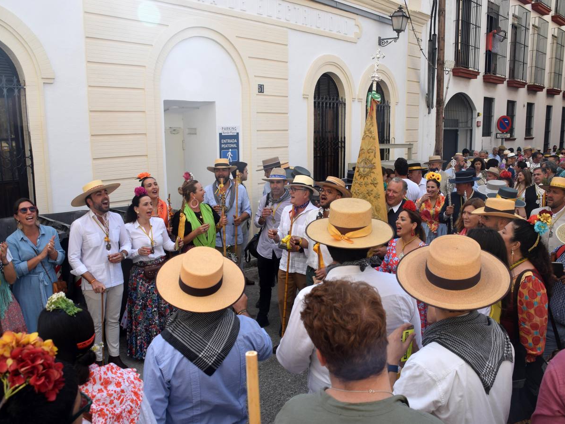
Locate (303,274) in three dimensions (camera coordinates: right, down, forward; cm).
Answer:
(24, 68, 515)

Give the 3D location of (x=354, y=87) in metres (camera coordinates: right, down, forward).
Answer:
(1.70, -2.94, 11.10)

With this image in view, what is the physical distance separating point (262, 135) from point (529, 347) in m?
6.94

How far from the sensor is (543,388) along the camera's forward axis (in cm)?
187

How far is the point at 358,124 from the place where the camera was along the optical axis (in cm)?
1139

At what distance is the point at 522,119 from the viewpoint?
817 inches

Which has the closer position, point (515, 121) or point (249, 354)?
point (249, 354)

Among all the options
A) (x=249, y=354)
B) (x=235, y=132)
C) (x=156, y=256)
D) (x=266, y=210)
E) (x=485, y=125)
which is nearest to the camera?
(x=249, y=354)

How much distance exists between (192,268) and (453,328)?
128 cm

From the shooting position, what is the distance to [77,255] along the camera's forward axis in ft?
14.7

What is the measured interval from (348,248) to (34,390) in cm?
179

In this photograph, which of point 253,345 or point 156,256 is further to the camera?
point 156,256

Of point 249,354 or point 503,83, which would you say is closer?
point 249,354

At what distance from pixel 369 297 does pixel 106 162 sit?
603cm

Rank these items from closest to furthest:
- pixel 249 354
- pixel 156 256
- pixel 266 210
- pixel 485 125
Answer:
pixel 249 354
pixel 156 256
pixel 266 210
pixel 485 125

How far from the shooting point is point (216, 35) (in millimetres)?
8160

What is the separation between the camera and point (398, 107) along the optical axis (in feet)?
41.7

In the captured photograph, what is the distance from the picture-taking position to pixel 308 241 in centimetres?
483

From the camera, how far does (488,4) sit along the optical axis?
16.7 meters

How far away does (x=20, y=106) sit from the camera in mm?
6142

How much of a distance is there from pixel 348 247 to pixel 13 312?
316cm

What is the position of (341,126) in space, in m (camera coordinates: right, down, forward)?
(1.40, -2.01, 11.10)

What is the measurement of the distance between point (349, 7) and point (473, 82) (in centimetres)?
764
